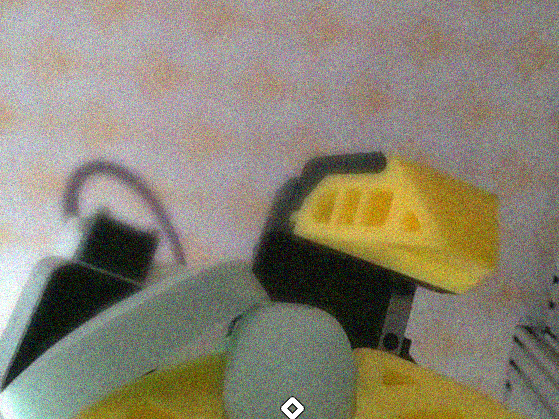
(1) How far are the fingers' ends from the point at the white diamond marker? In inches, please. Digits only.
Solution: 0.9
